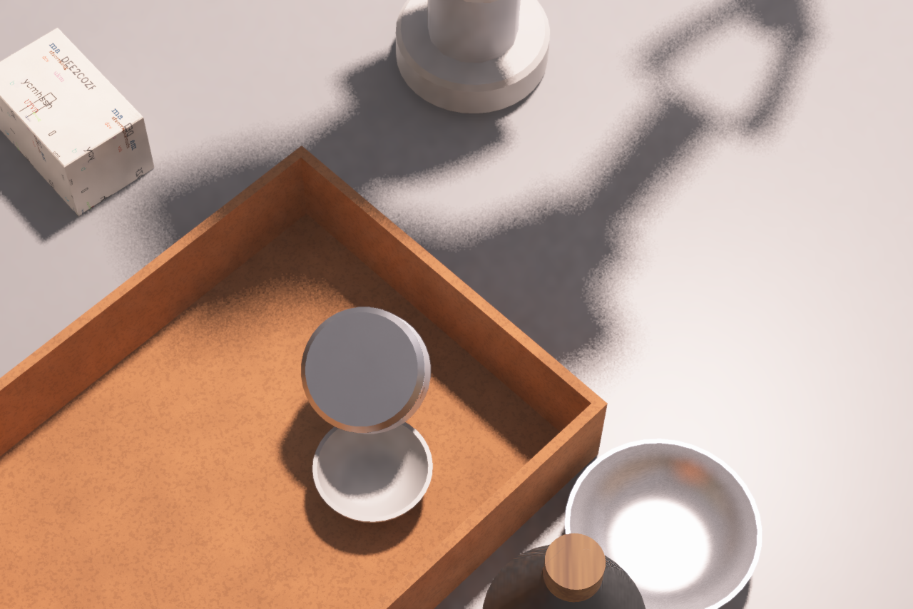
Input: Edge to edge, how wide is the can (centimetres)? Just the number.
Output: 9
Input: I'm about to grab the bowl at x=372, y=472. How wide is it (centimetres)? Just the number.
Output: 8
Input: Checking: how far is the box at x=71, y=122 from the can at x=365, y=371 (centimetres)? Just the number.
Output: 31
